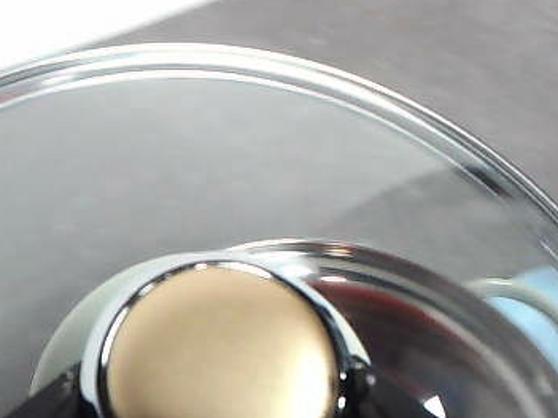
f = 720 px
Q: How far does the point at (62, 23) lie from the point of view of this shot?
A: 704 mm
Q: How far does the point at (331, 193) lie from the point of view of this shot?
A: 595 mm
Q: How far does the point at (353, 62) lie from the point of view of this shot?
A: 729 mm
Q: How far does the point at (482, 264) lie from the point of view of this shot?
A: 551 mm
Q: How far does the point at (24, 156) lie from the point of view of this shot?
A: 642 mm
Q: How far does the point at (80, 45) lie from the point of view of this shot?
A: 731 mm
